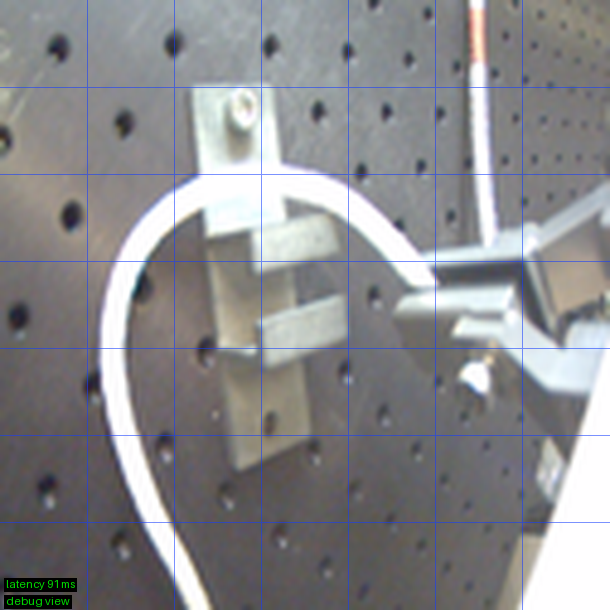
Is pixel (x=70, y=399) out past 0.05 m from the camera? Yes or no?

yes

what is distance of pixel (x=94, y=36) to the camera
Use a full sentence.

The distance between the lens and pixel (x=94, y=36) is 0.127 m.

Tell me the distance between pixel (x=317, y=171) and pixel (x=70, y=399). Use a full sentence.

The 3D distance between pixel (x=317, y=171) and pixel (x=70, y=399) comes to 0.099 m.

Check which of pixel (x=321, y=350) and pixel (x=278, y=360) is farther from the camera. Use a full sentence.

Comparing how far pixel (x=321, y=350) and pixel (x=278, y=360) are from the camera, the farther is pixel (x=321, y=350).

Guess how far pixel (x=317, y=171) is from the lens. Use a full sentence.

Looking through the camera, pixel (x=317, y=171) is about 0.175 m away.

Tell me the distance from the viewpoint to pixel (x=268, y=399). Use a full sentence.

From the viewpoint of this photo, pixel (x=268, y=399) is 0.160 m away.

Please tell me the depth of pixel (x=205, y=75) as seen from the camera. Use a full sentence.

From the lens, pixel (x=205, y=75) is about 0.149 m away.

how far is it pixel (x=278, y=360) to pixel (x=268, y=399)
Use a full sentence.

The distance separating pixel (x=278, y=360) and pixel (x=268, y=399) is roughly 0.031 m.

